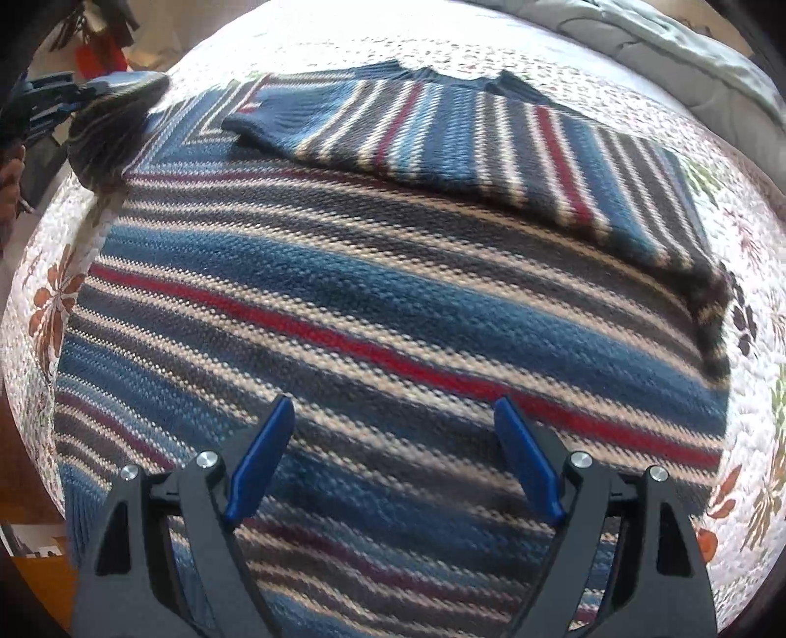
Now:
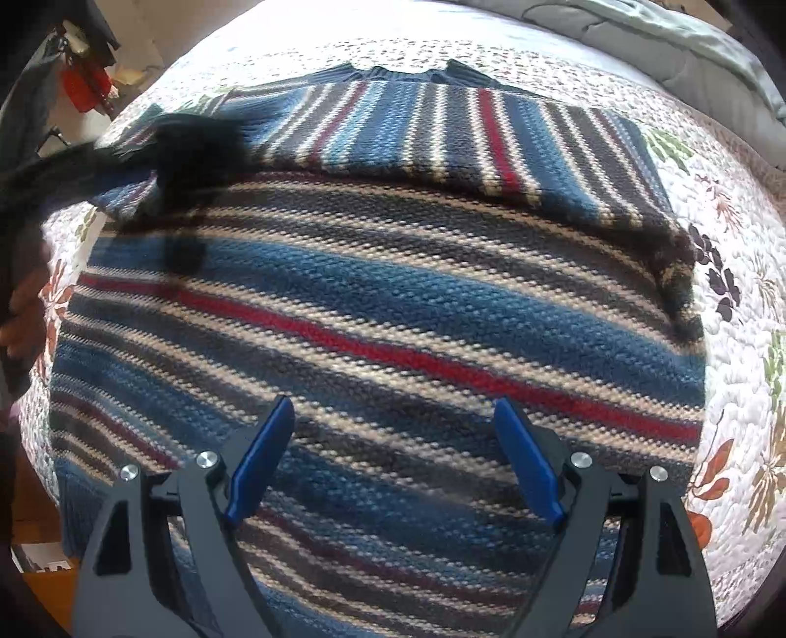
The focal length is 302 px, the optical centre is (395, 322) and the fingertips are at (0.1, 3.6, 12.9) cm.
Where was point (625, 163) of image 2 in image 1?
[674, 201]
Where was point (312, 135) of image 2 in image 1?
[373, 135]
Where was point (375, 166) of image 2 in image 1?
[450, 181]
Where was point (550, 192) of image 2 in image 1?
[617, 229]
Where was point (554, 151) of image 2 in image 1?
[613, 183]
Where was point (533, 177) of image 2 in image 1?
[602, 212]
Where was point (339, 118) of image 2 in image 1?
[399, 120]
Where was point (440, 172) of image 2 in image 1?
[518, 196]
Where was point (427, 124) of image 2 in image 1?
[493, 140]
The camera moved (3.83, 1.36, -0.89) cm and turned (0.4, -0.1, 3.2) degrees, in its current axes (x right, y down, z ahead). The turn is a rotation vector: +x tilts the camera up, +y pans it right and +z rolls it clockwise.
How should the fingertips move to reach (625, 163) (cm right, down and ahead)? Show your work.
Same point in image 1: (674, 201)
Lens distortion: too large to triangulate
Depth ≈ 15.4 cm
Right of the camera ≈ 17.5 cm
Down from the camera ≈ -12.1 cm
From the fingertips = (right, down, depth) - fingertips = (17.5, -12.1, 15.4) - (0.1, 3.6, 12.9) = (17.4, -15.7, 2.5) cm
Between the fingers? no
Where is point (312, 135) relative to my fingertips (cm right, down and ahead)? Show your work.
Same point in image 1: (373, 135)
Lens distortion: too large to triangulate
Depth ≈ 17.8 cm
Right of the camera ≈ -5.8 cm
Down from the camera ≈ -13.3 cm
From the fingertips = (right, down, depth) - fingertips = (-5.8, -13.3, 17.8) - (0.1, 3.6, 12.9) = (-5.9, -16.9, 4.9) cm
Between the fingers? no
